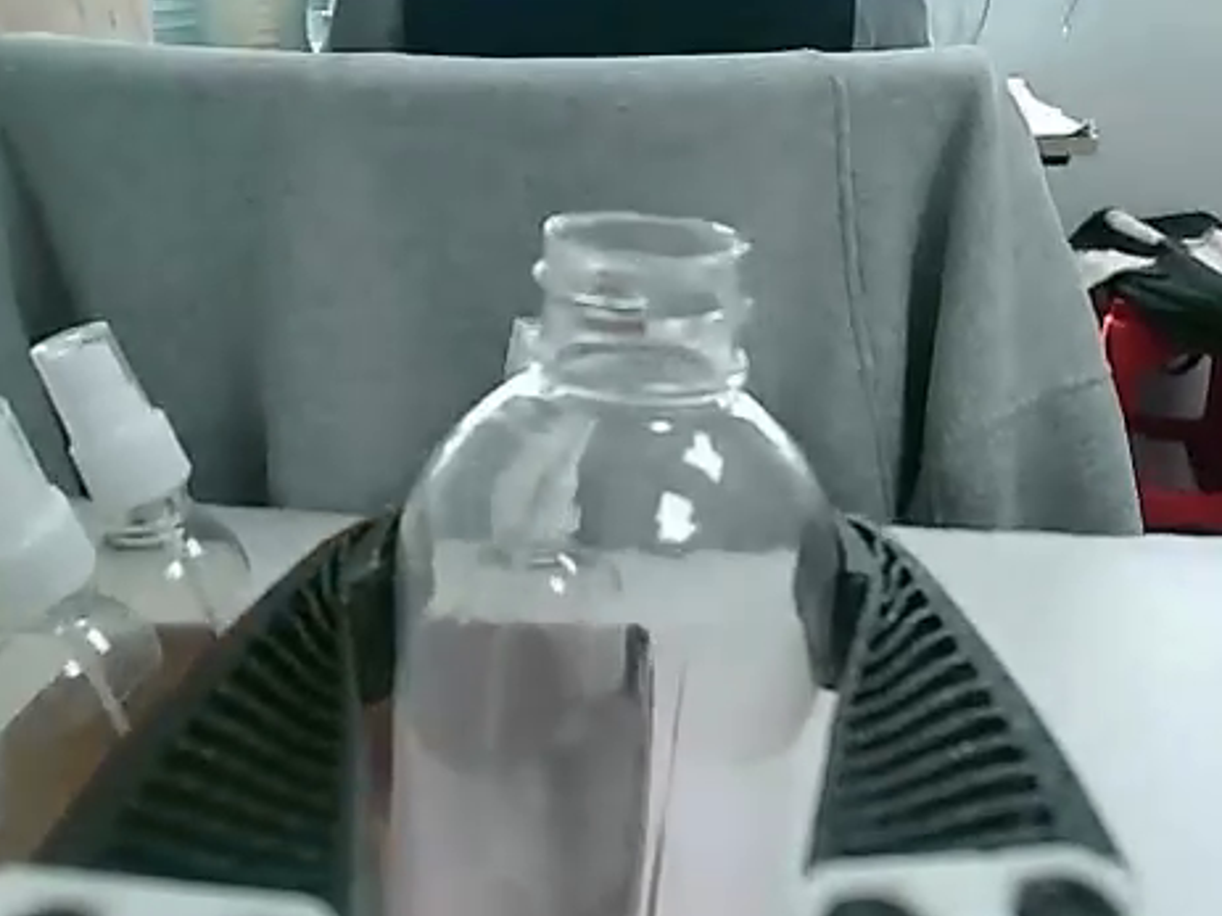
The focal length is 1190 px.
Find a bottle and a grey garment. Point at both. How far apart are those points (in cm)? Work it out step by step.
Bottle: pixel (618, 542), depth ≈ 11.8 cm
Grey garment: pixel (302, 236), depth ≈ 52.2 cm
Difference in the image plane ≈ 16.9 cm
Depth difference = 52.2 - 11.8 = 40.4 cm
Total distance = √(difference in the image plane² + depth difference²) = √(16.9² + 40.4²) = 43.8 cm
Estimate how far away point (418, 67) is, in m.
0.491
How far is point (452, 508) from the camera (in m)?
0.123
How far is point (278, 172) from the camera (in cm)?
51.2
